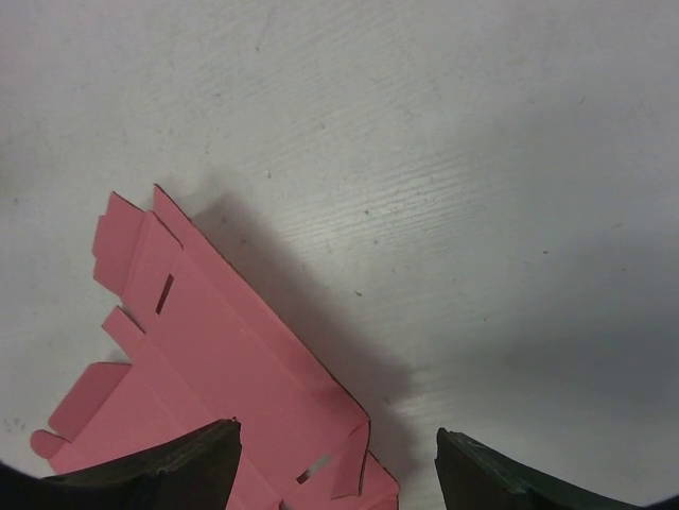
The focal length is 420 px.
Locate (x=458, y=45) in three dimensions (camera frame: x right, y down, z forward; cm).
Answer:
(4.9, -8.4, 16.8)

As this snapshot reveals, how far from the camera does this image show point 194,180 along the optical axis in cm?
22.3

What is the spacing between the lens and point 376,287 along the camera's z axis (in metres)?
0.202

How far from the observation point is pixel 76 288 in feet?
0.890

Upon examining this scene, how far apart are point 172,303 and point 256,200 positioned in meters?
0.068

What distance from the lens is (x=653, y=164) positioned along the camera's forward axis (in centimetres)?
15.5

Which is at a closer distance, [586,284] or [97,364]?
[586,284]

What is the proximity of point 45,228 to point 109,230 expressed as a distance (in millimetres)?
81

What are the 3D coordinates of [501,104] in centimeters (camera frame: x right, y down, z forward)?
(6.6, -6.0, 16.8)

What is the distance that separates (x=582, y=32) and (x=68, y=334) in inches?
13.16

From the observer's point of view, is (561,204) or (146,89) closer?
(561,204)

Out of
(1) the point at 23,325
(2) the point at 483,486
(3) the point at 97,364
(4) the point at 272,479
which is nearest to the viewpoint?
(2) the point at 483,486

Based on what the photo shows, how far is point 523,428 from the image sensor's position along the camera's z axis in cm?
19.3

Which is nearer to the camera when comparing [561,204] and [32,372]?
[561,204]

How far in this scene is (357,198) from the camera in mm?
196

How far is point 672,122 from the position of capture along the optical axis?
15.1 cm

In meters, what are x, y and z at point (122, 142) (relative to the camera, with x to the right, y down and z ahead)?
(-0.121, -0.062, 0.234)

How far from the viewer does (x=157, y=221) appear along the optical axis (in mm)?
206

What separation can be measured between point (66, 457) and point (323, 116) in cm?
28.5

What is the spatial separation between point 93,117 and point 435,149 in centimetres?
19.3

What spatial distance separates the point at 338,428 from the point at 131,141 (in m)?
0.188

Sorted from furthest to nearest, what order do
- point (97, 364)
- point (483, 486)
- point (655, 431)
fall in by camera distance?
1. point (97, 364)
2. point (655, 431)
3. point (483, 486)

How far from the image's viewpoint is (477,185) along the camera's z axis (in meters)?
0.177
